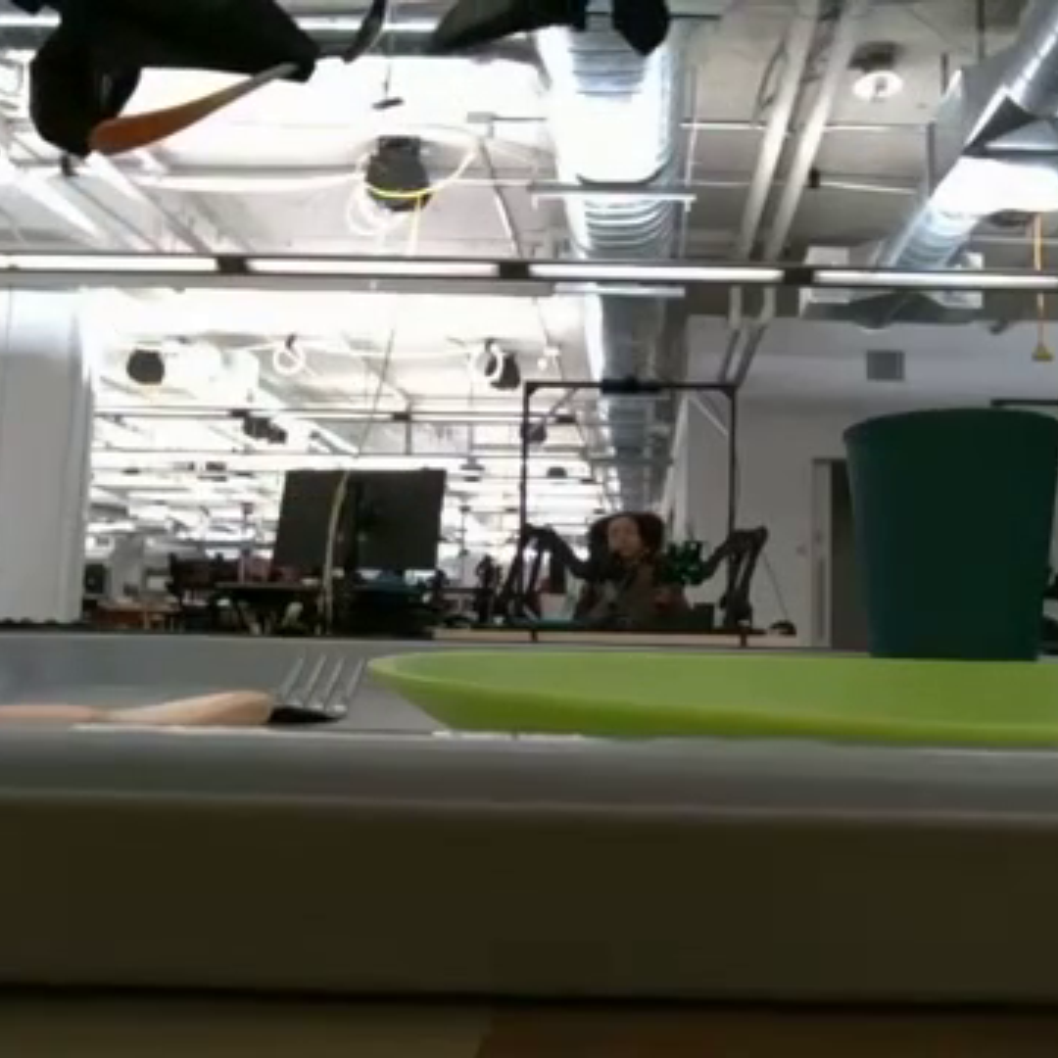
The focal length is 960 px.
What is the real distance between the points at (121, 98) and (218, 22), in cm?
10.6
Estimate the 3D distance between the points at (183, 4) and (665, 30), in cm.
20.5
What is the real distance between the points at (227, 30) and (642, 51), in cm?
18.3
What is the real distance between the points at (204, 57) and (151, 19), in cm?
2.2
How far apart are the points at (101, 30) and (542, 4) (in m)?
0.180
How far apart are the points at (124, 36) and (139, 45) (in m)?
0.006
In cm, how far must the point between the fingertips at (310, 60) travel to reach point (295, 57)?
0.9
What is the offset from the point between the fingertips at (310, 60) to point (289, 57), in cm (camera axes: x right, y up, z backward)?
-0.6, -0.3, 0.8
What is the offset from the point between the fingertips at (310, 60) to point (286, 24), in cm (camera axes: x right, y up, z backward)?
-0.6, 1.0, 1.0
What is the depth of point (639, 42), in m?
0.448
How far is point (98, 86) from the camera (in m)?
0.426
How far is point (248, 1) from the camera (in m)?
0.378
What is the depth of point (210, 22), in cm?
37.0
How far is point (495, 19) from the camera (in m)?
0.438
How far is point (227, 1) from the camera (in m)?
0.371
